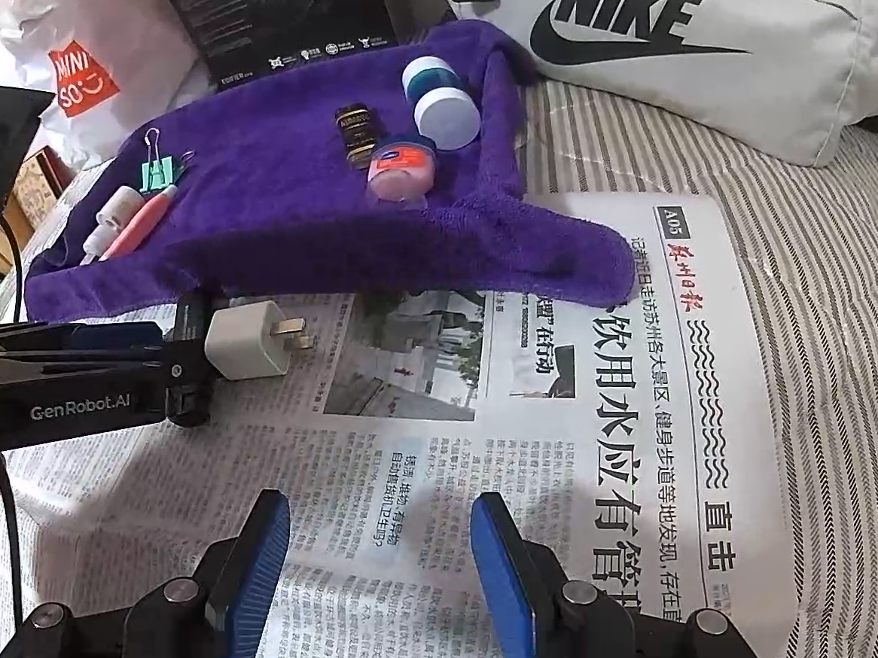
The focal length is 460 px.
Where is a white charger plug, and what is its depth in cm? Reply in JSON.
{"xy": [251, 339], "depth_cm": 17.9}
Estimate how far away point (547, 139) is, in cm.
23.3
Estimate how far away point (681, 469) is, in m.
0.129
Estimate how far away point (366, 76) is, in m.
0.290
